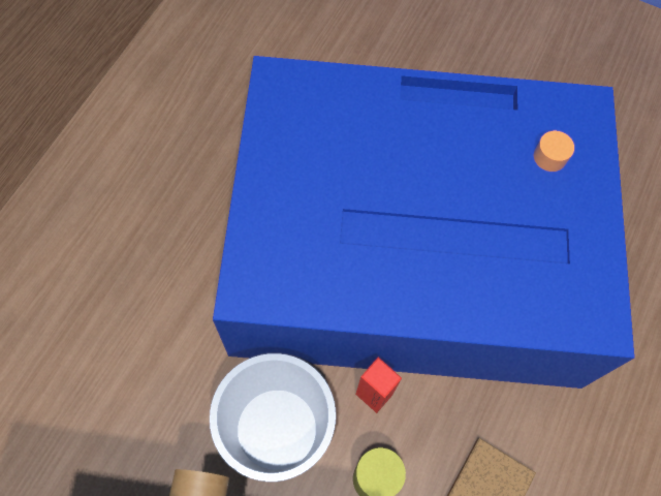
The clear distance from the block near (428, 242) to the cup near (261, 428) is 0.008 m.
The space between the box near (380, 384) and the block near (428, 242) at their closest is 0.005 m.
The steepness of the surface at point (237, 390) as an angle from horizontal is 83°.
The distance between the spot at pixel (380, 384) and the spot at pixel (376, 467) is 0.043 m.
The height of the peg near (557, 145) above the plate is 0.012 m.
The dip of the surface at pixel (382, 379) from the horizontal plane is 0°.
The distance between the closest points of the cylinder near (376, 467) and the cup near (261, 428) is 0.019 m.
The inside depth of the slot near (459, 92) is 0.009 m.
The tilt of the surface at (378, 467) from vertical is 90°.
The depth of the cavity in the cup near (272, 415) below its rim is 0.048 m.
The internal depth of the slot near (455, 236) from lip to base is 0.003 m.
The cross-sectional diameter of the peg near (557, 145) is 0.019 m.
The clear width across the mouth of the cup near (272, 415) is 0.058 m.
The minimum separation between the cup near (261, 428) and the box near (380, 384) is 0.018 m.
